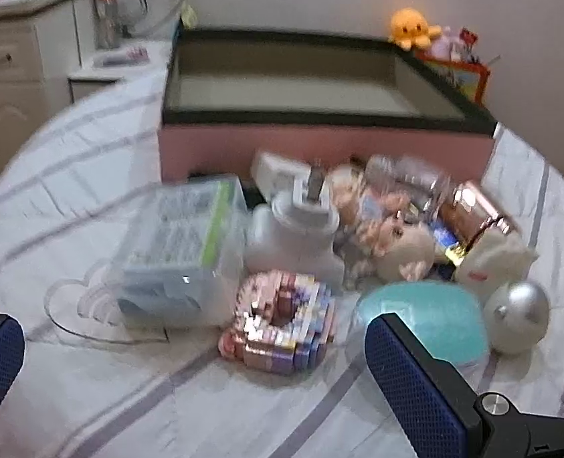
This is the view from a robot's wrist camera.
How far are the surface at column 508, row 326 and the surface at column 148, row 82 from each other in mm?
424 millimetres
How far are the surface at column 470, row 285 and the surface at column 89, row 200 from each other in mm?
253 millimetres
How far are the surface at column 339, row 184 and the surface at column 504, row 92 from each other in mm?
1623 millimetres
What depth does the camera see the surface at column 470, row 285 at in mm?
225 millimetres
